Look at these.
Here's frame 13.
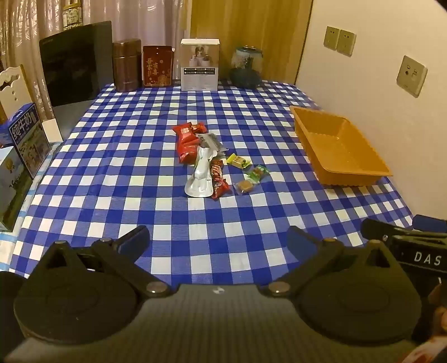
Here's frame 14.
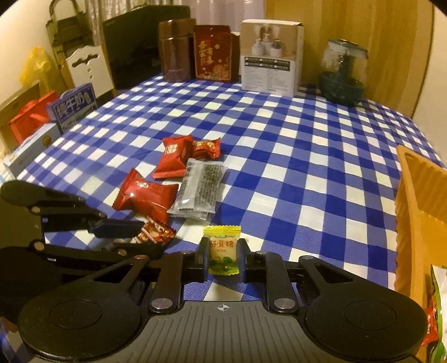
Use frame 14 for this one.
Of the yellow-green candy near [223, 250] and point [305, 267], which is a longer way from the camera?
the yellow-green candy near [223, 250]
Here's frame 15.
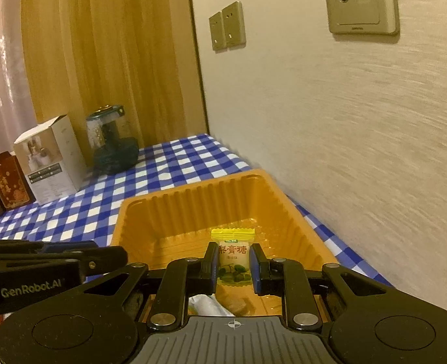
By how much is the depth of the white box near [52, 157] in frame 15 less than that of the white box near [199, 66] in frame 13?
17.4 centimeters
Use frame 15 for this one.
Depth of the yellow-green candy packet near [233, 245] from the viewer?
about 13.9 centimeters
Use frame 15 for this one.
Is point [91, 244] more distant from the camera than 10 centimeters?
yes
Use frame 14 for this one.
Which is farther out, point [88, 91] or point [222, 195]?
point [88, 91]
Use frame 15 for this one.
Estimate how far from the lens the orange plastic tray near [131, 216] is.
about 31.5 centimeters
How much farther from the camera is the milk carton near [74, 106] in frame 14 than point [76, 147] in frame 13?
25.1 centimeters
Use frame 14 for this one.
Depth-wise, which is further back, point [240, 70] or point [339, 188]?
point [240, 70]
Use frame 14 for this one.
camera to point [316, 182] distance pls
about 24.4 centimeters
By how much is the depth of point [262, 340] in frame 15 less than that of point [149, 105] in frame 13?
56.3 centimeters
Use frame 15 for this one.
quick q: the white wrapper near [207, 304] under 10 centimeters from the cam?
no
